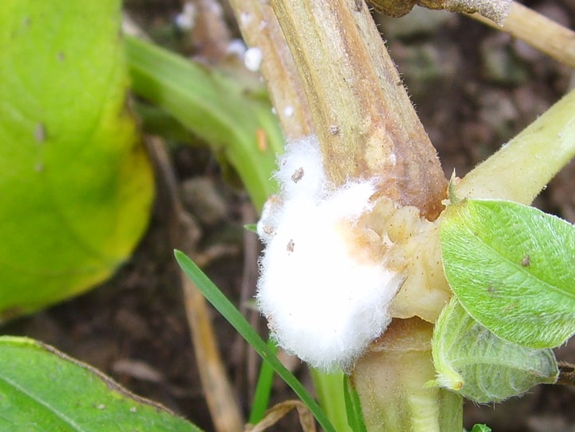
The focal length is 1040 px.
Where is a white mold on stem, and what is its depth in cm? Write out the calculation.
Position in the image: (323, 264)
Edge pixels: (303, 139), (337, 366)
Size in the image = sqrt((337 - 303)^2 + (366 - 139)^2) = 230 px
Physical size: about 2.5 cm
Depth = focal length * physical size / size in the image = 1040 * 2.5 / 230 = 11.3 cm
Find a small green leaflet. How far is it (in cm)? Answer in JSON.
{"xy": [522, 271], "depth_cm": 10.3}
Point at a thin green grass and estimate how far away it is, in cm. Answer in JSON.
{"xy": [265, 354], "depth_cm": 12.6}
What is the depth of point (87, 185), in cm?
16.7
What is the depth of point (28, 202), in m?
0.165
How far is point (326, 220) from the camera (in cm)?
11.4
